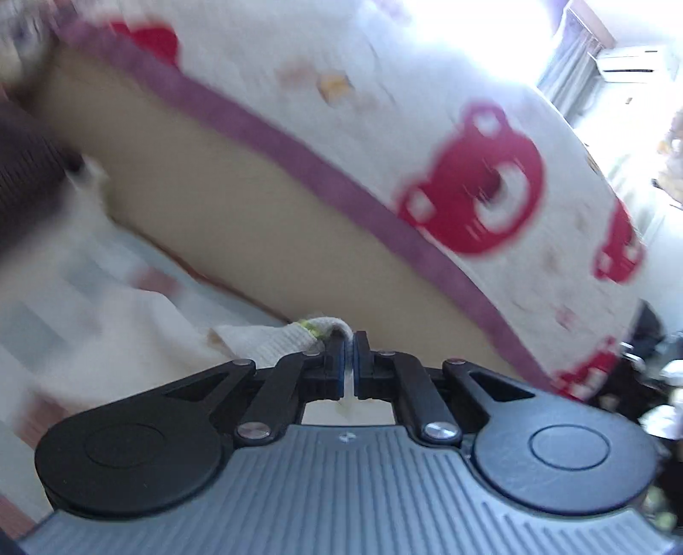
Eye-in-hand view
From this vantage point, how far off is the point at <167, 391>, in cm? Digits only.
7.7

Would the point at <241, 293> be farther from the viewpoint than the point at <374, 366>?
yep

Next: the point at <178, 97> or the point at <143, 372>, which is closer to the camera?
point at <143, 372>

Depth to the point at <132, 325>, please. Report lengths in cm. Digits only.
28.8

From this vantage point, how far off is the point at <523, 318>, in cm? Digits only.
47.2

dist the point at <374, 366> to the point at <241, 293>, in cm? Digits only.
41.4

